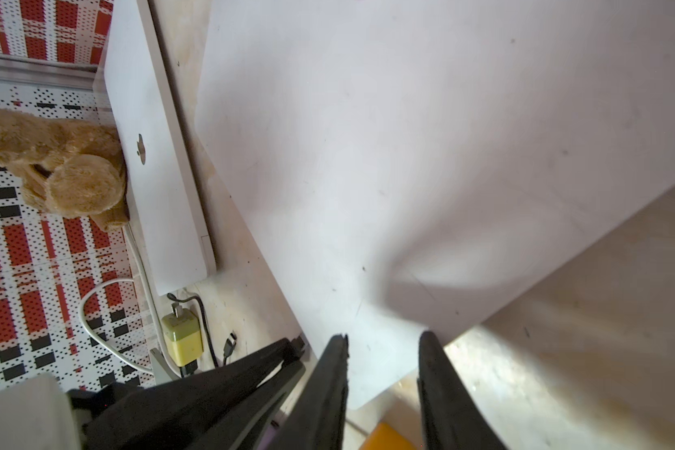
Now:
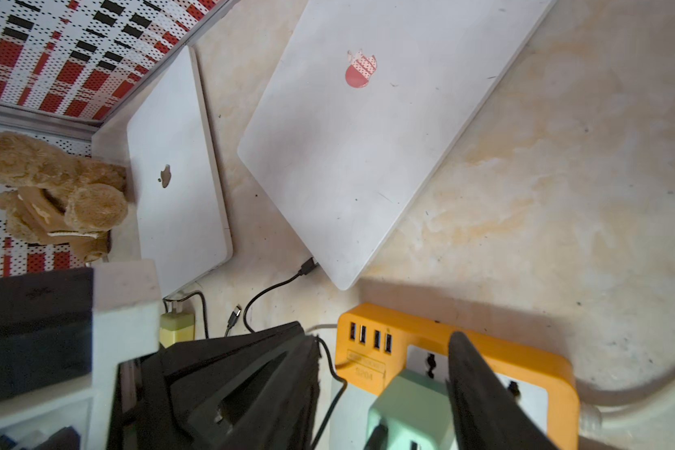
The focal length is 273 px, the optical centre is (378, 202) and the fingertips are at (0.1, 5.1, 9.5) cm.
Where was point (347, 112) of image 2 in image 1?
[340, 59]
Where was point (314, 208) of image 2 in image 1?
[296, 256]
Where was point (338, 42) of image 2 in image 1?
out of view
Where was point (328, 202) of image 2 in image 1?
[316, 255]
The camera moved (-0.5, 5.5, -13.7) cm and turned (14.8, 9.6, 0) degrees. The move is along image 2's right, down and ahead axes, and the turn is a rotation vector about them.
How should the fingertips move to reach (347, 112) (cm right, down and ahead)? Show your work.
Match in image 1: (340, 59)
Lens distortion: small
Without the rotation = (340, 59) rotated by (-14.8, -9.6, 0) degrees = (298, 136)
Shift in x = 298 - 347 = -49 px
Pixels from centre = 298 - 378 = -80 px
Depth = (focal length × move right - pixels from centre × move ahead) / shift = (273 × (-0.5) - (-80) × (-13.7)) / (-49) = (-136.5 - 1096) / (-49) = -1232.5 / (-49) = 25.2 cm
Right of the camera ≈ -3.0 cm
Down from the camera ≈ -7.8 cm
Offset = (right, down, depth) - fingertips = (-3.0, -7.8, 25.2) - (0.1, 5.1, 9.5) = (-3.1, -12.9, 15.7) cm
Between the fingers? no
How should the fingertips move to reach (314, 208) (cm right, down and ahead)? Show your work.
Match in image 1: (296, 256)
Lens distortion: small
Without the rotation = (296, 256) rotated by (-14.8, -9.6, 0) degrees = (232, 342)
Shift in y = 342 - 208 = 134 px
Pixels from centre = 342 - 202 = 140 px
Depth = (focal length × move down - pixels from centre × move ahead) / shift = (273 × 5.5 - 140 × (-13.7)) / 134 = (1501.5 - (-1918)) / 134 = 3419.5 / 134 = 25.5 cm
Right of the camera = (x - centre x) × depth / focal length = (314 - 378) × 25.5 / 273 = -6.0 cm
Down from the camera = (y - centre y) × depth / focal length = (208 - 202) × 25.5 / 273 = 0.6 cm
Offset = (right, down, depth) - fingertips = (-6.0, 0.6, 25.5) - (0.1, 5.1, 9.5) = (-6.1, -4.5, 16.0) cm
Between the fingers? no
